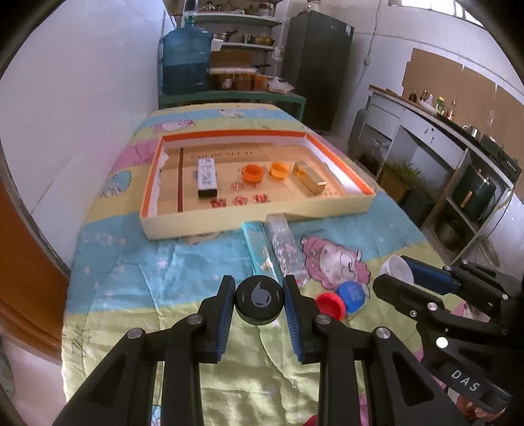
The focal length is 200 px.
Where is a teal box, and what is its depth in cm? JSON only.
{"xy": [259, 249], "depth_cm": 19.1}
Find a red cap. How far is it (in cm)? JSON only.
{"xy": [331, 305], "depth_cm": 16.0}
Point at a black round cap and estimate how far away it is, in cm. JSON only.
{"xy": [259, 304], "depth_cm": 10.5}
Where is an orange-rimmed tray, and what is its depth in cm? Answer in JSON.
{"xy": [229, 223], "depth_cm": 20.7}
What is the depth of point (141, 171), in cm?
28.0
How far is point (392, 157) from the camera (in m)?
1.141
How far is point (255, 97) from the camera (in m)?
0.905
